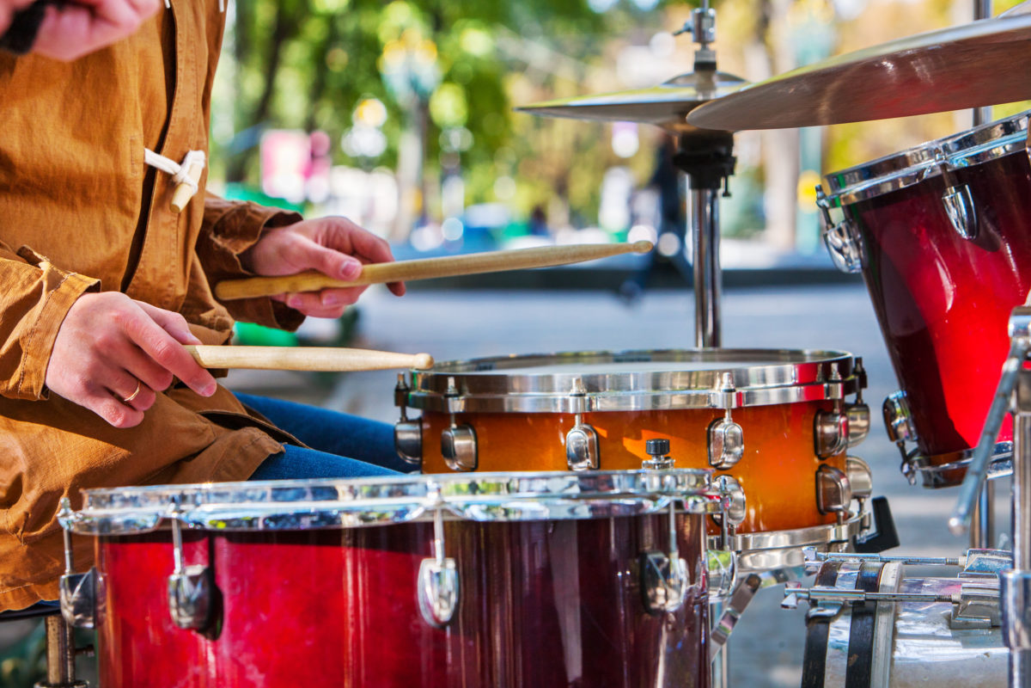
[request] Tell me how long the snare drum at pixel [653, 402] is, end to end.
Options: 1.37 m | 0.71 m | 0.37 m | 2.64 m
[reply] 0.37 m
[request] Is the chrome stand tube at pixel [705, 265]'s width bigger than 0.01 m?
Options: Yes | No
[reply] Yes
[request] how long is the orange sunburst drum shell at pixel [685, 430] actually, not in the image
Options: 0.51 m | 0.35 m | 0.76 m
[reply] 0.35 m
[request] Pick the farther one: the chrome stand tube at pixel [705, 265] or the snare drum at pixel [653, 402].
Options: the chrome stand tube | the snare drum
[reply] the chrome stand tube
